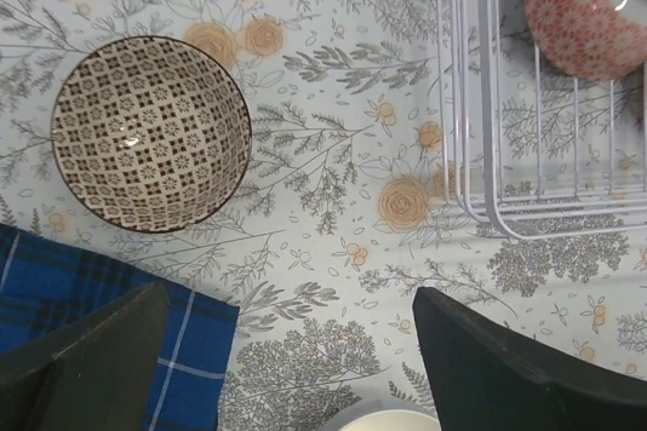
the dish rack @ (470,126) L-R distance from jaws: 14 cm right.
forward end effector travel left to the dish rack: 22 cm.
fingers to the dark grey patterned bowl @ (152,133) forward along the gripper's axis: 18 cm.
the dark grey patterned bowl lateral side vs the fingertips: Left.
